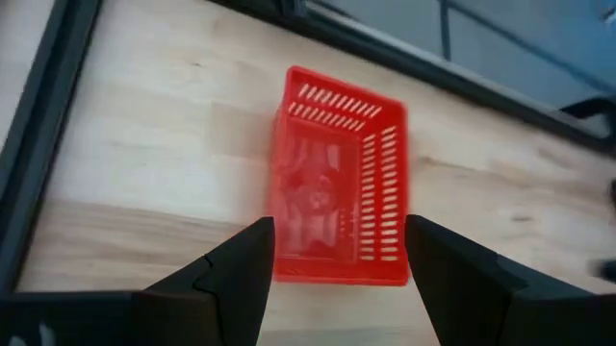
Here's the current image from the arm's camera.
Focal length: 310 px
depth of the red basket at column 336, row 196 Maybe 11.4 in.
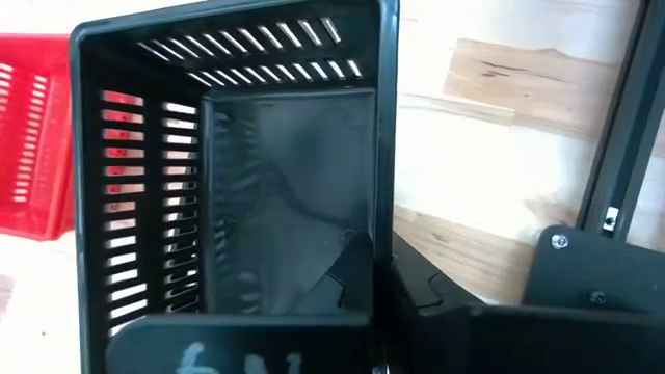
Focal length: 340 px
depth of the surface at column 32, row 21 Maybe 13.6 in.
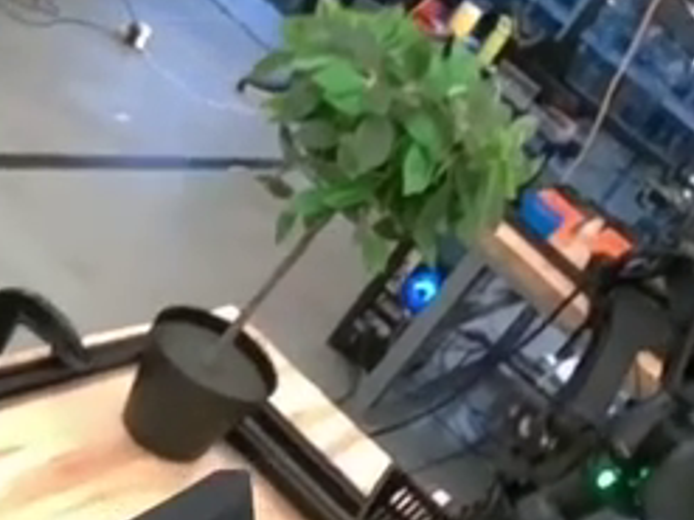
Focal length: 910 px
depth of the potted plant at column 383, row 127 Maybe 24.7 in.
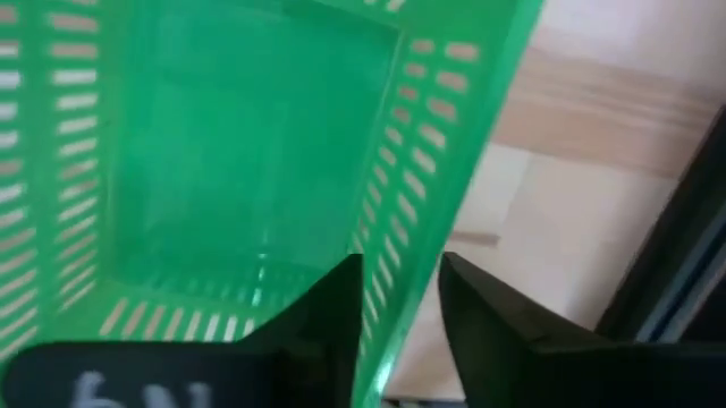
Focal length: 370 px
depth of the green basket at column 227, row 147 Maybe 5.5 in.
